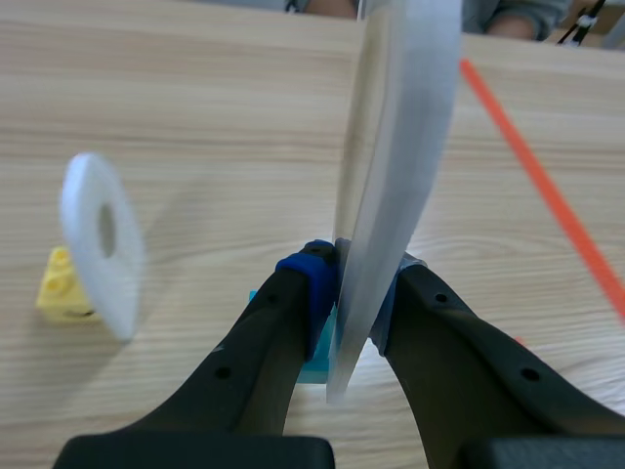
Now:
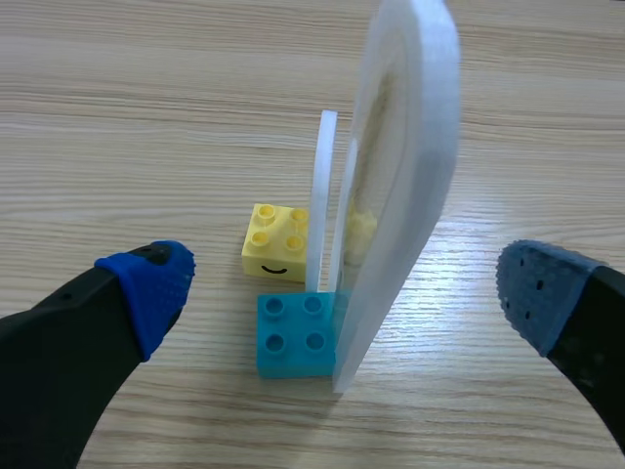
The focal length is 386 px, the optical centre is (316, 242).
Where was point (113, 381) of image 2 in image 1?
on the gripper
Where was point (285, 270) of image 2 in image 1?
[90, 312]
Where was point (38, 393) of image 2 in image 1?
on the gripper
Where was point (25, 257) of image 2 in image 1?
out of view
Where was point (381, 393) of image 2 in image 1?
hidden
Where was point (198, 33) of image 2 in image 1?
[31, 58]
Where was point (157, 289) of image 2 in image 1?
on the gripper
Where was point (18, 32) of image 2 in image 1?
out of view
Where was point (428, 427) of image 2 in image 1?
hidden
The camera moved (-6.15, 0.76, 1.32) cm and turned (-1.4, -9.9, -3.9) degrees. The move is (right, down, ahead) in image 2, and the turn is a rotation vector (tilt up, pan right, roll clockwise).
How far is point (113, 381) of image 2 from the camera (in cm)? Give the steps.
Same point in image 1: it moves with the camera, so can't triangulate
Depth by eye: about 8.3 cm
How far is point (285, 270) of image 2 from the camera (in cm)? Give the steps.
Same point in image 1: (90, 312)
Lens distortion: small
Without the rotation = (90, 312) rotated by (1.4, 9.9, 3.9) degrees = (169, 285)
Shift in x = 169 - 285 = -116 px
Pixels from centre = 169 - 316 = -147 px
Depth = (focal length * move right - pixels from centre * move ahead) / shift = (386 * (-6.15) - (-147) * 1.32) / (-116) = (-2373.9 - (-194.04)) / (-116) = -2179.86 / (-116) = 18.8 cm
